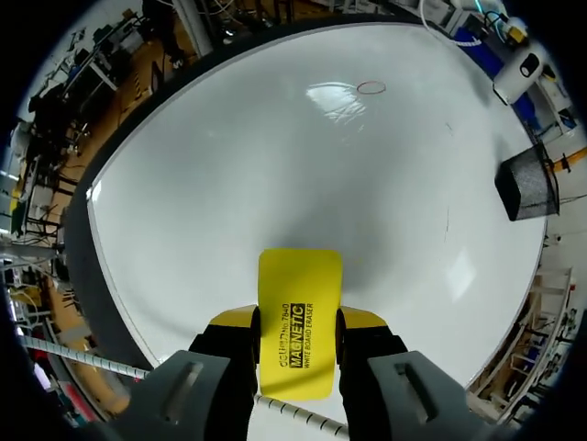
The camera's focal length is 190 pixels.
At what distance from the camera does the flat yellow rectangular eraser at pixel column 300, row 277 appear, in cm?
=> Maybe 10.2cm.
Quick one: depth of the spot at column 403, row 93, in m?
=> Somewhere near 0.167m.
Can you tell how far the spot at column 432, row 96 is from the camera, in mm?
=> Roughly 168mm from the viewpoint.
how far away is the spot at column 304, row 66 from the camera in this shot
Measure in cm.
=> Roughly 17.0cm from the viewpoint.
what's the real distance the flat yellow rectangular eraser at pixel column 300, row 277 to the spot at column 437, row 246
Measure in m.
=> Around 0.136m, point to point.
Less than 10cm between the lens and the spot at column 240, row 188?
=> No.
